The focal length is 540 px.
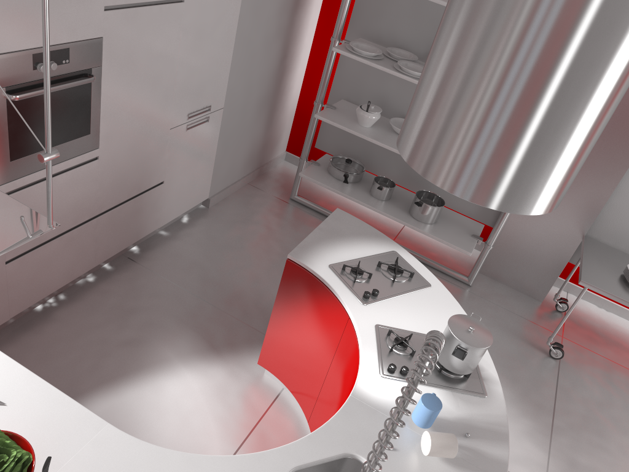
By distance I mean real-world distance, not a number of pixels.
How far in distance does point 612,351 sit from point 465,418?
271 cm

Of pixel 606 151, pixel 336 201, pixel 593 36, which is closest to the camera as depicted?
pixel 593 36

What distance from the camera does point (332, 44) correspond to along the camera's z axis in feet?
13.3

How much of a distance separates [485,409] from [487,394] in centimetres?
8

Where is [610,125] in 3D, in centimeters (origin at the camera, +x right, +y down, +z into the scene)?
(203, -76, 373)

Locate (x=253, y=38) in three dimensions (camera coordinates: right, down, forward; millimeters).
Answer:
(-432, -1397, 3853)

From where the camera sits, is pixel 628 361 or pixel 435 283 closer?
pixel 435 283

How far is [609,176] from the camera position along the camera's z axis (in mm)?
3865

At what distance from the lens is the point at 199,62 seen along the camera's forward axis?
3400 mm

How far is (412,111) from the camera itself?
6.33 feet

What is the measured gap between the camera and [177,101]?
3373mm

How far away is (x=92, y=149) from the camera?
9.44 feet

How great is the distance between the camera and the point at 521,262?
441cm

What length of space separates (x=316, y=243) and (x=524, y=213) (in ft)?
3.87

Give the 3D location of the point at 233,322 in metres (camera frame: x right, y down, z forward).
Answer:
(-0.51, 0.54, 3.41)

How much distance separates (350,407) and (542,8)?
4.66ft

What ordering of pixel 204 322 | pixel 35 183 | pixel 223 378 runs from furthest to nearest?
pixel 204 322, pixel 223 378, pixel 35 183

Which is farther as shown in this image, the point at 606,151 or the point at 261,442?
the point at 606,151

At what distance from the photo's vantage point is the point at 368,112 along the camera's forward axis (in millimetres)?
4050

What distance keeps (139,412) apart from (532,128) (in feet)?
7.36

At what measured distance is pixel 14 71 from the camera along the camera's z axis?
7.38ft

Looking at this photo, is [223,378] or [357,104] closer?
[223,378]

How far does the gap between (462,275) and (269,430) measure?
2.23m
